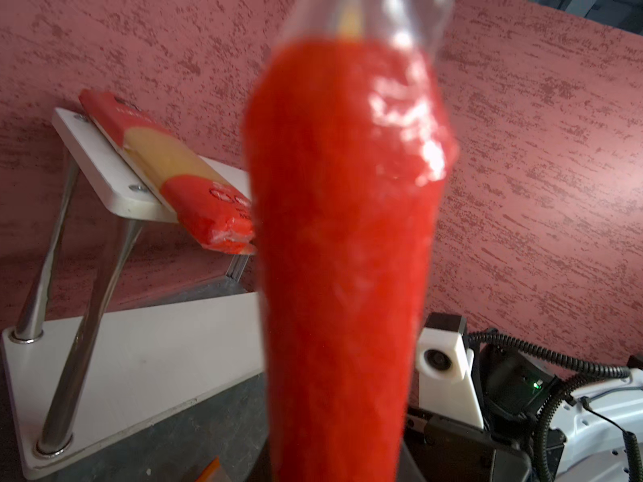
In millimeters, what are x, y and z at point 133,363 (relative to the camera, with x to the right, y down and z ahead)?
(-277, 170, 414)

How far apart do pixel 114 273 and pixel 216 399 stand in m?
0.359

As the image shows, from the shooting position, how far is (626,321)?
560mm

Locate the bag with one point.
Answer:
[345,250]

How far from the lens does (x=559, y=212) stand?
0.591m

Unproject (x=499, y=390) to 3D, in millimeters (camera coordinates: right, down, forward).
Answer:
(171, 134, 252)

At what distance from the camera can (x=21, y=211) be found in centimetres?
38.0

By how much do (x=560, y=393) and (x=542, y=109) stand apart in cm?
60.6

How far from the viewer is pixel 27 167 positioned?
362 mm

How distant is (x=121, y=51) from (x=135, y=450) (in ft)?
1.665

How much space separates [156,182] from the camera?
22.9 centimetres

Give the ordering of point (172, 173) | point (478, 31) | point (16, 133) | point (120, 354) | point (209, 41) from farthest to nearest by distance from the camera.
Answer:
1. point (478, 31)
2. point (209, 41)
3. point (120, 354)
4. point (16, 133)
5. point (172, 173)

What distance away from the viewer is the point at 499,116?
2.038 feet

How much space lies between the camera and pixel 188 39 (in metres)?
0.440

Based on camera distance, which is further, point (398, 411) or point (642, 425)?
point (642, 425)

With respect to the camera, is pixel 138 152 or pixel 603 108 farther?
pixel 603 108

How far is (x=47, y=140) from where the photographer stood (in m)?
0.363

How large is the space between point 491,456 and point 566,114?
27.55 inches
